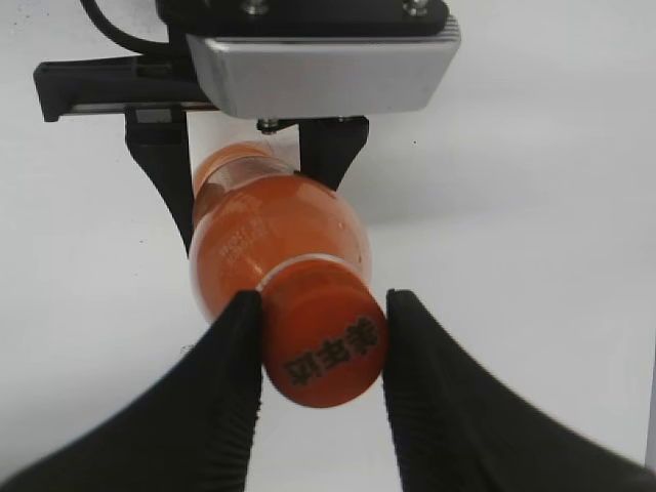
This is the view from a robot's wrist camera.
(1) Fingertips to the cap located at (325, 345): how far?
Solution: about 0.5 in
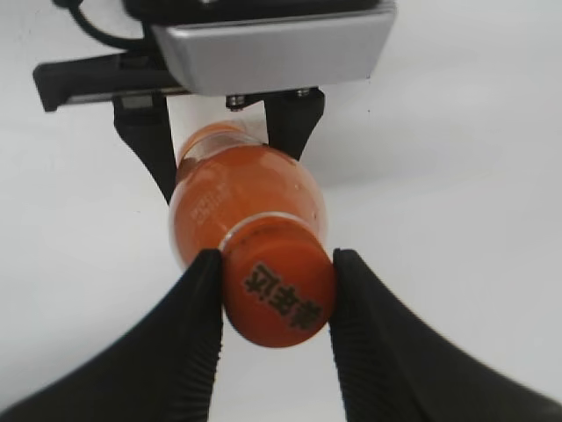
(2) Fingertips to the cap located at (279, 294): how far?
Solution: about 0.6 in
